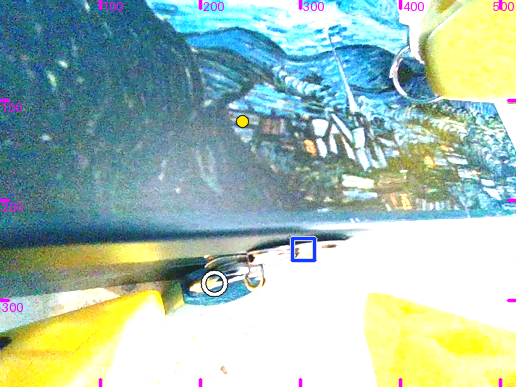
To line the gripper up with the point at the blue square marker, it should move 0.008 metres to the right and 0.037 metres up.
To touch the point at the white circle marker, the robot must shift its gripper 0.012 metres to the left, 0.019 metres up and 0.010 metres back.
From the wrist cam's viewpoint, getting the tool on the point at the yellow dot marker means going up.
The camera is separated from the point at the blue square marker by 0.059 metres.
